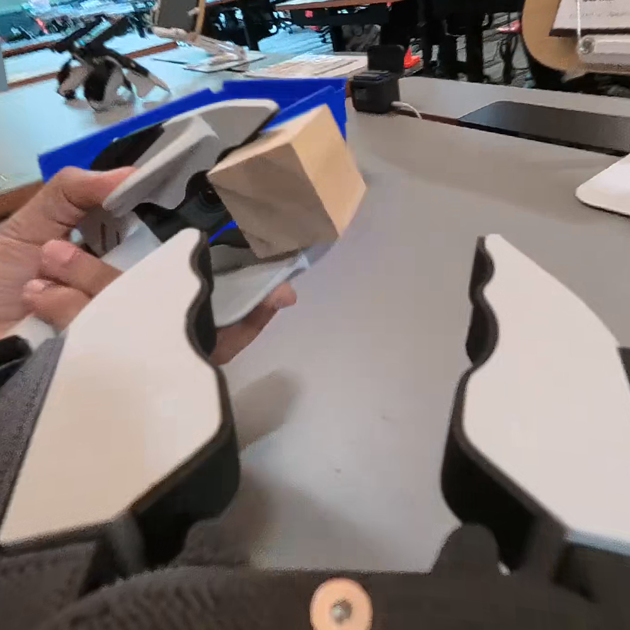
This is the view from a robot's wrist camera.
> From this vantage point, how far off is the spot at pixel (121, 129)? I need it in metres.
Maybe 0.602 m.
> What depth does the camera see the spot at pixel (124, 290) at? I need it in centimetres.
10.5 cm from the camera.
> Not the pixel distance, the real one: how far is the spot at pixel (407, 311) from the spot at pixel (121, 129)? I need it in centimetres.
Approximately 43.8 cm.
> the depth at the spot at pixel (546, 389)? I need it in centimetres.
Close to 8.1 cm.
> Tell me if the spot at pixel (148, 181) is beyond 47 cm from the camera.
no
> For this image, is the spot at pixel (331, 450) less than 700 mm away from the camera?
yes
